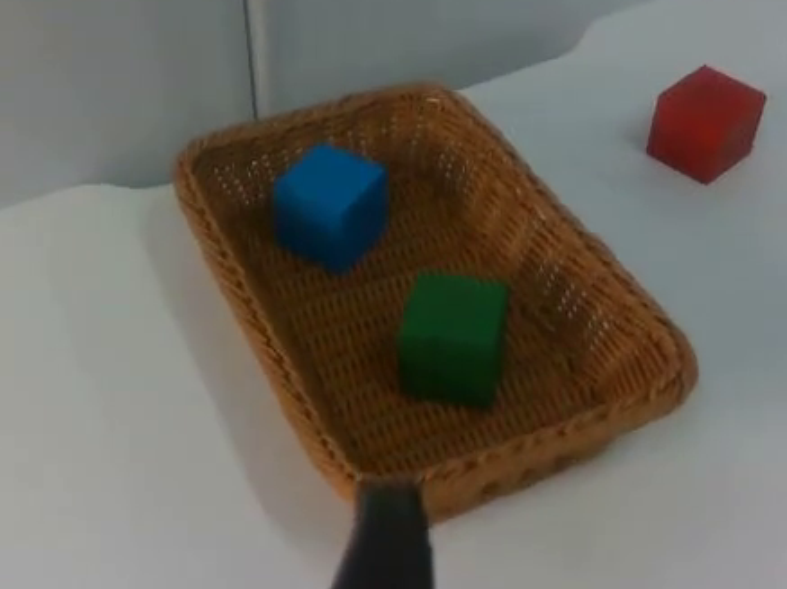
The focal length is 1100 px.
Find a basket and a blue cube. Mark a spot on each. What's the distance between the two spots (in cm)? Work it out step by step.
Basket: at (539, 451), depth ≈ 49.8 cm
Blue cube: at (326, 208), depth ≈ 63.1 cm
Offset in the image plane ≈ 14.8 cm
Depth offset = 63.1 − 49.8 = 13.3 cm
Distance = √(offset in the image plane² + depth offset²) = √(14.8² + 13.3²) = 19.9 cm
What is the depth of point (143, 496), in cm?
56.4
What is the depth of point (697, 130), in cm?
70.7
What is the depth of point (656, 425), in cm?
58.6
